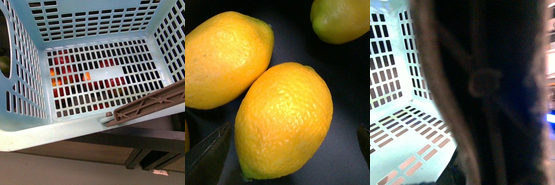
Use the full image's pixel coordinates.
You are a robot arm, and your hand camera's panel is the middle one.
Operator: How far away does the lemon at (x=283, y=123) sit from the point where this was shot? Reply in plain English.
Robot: It's about 8.2 centimeters away.
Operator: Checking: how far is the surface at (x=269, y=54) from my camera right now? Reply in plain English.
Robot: About 11.2 centimeters.
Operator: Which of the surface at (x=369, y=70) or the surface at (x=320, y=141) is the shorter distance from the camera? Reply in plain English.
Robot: Should be the surface at (x=320, y=141).
